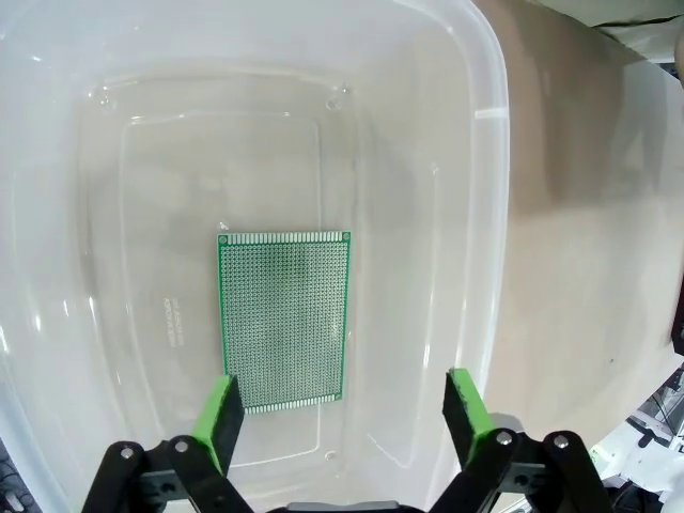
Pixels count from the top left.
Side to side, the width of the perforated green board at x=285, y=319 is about 8.1 cm.
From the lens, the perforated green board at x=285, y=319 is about 23.6 cm away.
